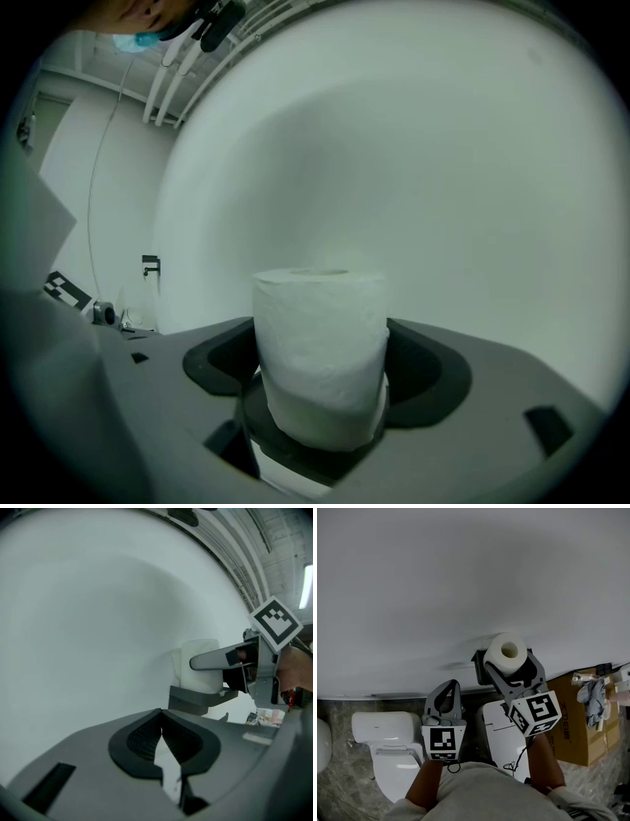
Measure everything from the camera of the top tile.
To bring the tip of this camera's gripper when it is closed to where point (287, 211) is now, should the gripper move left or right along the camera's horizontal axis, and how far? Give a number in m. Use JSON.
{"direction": "left", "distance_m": 0.027}

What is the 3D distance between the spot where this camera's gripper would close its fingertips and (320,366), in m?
0.056

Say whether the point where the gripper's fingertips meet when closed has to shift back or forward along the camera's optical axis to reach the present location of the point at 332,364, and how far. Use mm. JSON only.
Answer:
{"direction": "back", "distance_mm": 55}

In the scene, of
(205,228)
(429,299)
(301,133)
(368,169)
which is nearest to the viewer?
(429,299)

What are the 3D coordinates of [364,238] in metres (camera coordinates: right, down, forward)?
(0.040, -0.008, 0.122)

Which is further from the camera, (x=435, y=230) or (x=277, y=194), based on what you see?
(x=277, y=194)

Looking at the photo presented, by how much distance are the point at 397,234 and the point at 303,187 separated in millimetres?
107

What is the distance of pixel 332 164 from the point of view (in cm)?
13.9

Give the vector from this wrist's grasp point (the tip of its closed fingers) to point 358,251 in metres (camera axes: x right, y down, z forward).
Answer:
(0.042, -0.051, 0.018)

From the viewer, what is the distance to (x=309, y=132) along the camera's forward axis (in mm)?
156

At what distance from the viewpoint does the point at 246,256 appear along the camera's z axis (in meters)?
0.196

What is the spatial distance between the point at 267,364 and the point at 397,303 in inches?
3.96

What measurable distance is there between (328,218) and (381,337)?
0.349 ft

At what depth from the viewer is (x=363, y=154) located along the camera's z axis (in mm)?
125

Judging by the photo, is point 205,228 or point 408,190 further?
point 205,228

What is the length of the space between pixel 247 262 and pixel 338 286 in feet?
0.587

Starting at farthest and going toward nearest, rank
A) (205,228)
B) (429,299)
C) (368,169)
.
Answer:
(205,228) → (368,169) → (429,299)

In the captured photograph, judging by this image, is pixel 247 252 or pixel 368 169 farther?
pixel 247 252

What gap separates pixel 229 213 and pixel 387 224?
22.8 cm

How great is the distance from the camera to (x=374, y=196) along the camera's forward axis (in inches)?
4.69

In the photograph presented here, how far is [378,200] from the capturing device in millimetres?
118

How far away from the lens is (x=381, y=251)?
0.378ft

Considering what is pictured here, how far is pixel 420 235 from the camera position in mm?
101

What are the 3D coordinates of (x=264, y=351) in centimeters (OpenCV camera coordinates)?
(-2.6, 5.0, 6.1)

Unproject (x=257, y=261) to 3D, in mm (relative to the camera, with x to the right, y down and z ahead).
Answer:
(-78, 17, 185)

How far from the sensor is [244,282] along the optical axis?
0.197m

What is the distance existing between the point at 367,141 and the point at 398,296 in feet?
0.474
